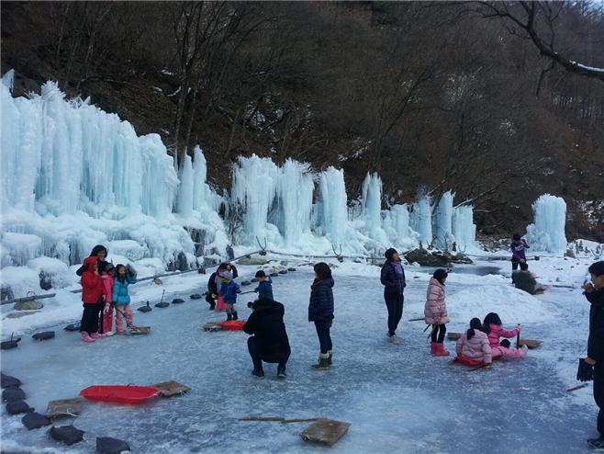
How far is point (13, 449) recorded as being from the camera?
372cm

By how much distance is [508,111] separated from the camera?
1223 inches

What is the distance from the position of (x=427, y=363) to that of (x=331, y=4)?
99.9 ft

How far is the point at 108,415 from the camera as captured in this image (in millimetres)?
4426

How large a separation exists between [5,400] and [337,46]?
2610cm

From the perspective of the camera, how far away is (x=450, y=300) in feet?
31.7

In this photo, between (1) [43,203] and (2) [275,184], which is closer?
(1) [43,203]

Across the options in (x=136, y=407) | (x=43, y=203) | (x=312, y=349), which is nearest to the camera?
(x=136, y=407)

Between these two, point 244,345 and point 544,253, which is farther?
point 544,253

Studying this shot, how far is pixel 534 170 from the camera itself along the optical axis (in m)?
35.4

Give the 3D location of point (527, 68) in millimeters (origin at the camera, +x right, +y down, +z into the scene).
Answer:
(13249, -9309, 29547)

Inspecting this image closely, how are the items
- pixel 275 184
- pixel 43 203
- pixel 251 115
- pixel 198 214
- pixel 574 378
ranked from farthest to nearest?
pixel 251 115 > pixel 275 184 > pixel 198 214 > pixel 43 203 > pixel 574 378

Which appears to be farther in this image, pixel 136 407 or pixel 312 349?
pixel 312 349

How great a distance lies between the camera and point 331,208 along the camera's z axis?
22.7m

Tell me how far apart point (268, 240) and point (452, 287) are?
8514 millimetres

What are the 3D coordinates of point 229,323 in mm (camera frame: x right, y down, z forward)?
(-1142, 1501, 7863)

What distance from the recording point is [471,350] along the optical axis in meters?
6.05

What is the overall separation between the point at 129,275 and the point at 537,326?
6.53 meters

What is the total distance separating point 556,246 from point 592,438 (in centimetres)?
2871

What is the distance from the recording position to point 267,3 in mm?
20781

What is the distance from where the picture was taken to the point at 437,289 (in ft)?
21.8

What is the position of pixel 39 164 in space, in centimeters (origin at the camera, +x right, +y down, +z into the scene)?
(-570, -134, 1089)

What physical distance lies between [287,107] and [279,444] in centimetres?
2691
